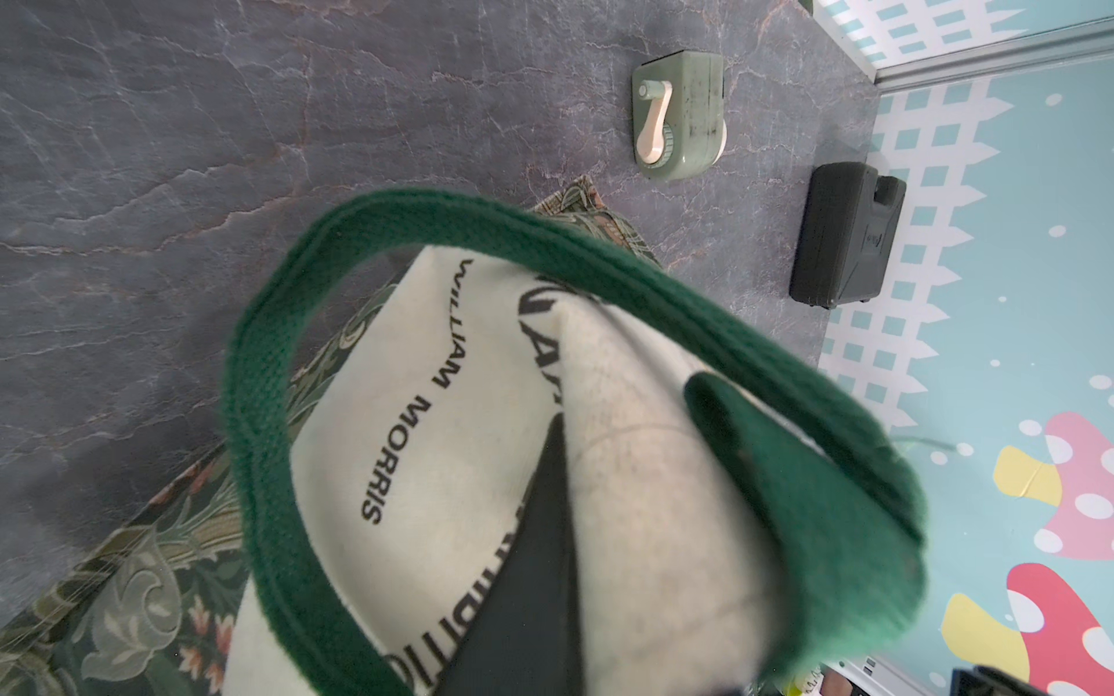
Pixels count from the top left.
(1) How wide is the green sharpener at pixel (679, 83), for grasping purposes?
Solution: About 8.7 centimetres
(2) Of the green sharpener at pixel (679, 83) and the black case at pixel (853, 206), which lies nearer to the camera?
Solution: The green sharpener
